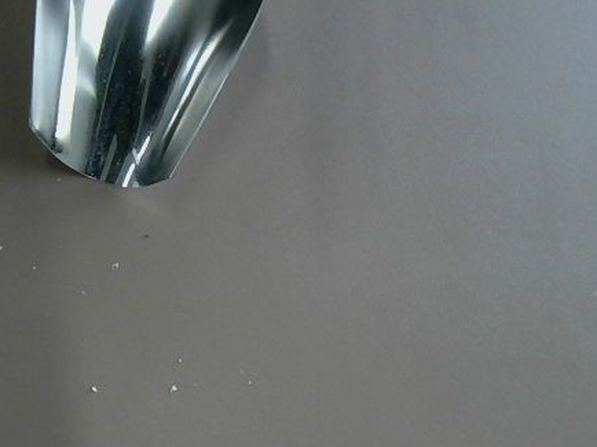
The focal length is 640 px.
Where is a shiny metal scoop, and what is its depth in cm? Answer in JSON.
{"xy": [147, 13], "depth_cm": 28.2}
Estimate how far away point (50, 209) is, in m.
0.309
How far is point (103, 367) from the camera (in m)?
0.315
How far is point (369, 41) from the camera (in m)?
0.312
